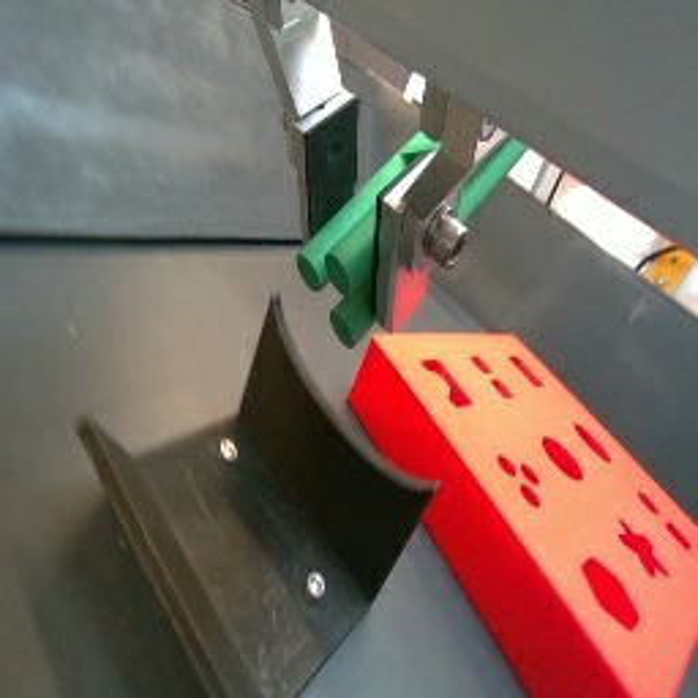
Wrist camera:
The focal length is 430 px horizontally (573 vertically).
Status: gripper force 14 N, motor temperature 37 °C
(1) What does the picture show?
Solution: A gripper holds a green object made of rods above a gray surface, next to a red block with cutouts and a dark bracket with curved sides.
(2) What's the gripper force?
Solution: 14 N
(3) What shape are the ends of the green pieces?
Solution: round
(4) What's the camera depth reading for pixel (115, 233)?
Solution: approx. 13.5in
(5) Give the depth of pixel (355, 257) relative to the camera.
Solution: approx. 4.9in
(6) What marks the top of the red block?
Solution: cutouts of various shapes
